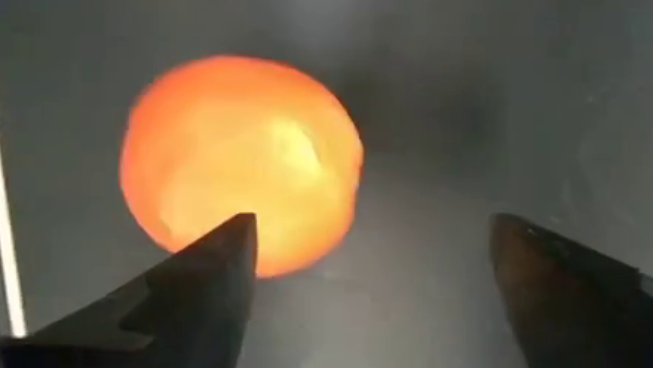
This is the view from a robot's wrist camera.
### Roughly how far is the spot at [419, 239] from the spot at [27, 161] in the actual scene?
16.9 centimetres.

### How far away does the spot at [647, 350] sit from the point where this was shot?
6.2 centimetres.

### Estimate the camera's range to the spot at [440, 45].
18.8 centimetres.

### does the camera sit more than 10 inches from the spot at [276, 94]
No.

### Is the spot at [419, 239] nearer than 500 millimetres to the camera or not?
Yes.

